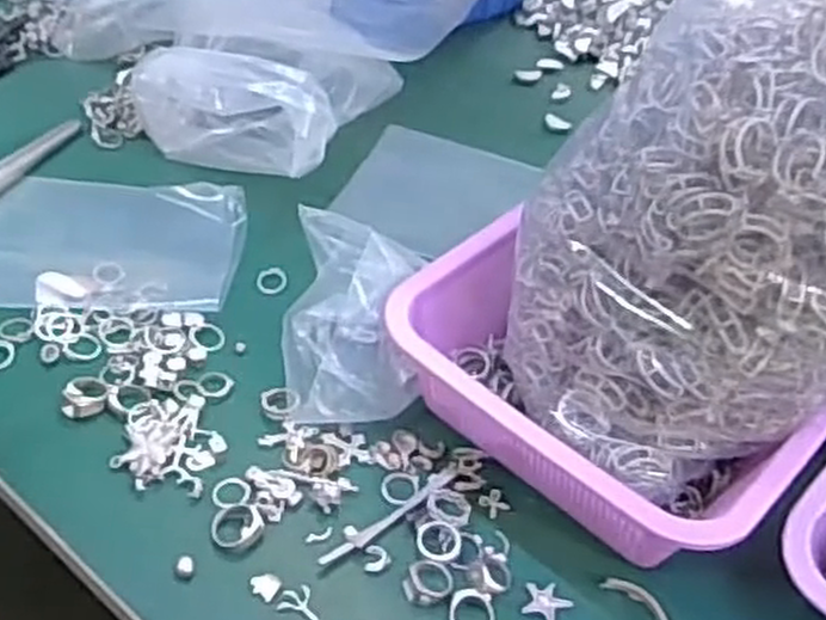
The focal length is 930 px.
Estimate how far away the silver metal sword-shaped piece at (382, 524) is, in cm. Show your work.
Edge pixels: (320, 568), (454, 470)
Real span ~ 9.2 cm
Span in pixels = sqrt((454 - 320)**2 + (568 - 470)**2) = 166 px
Depth = focal length * real span / span in pixels = 930 * 9.2 / 166 = 51.5 cm
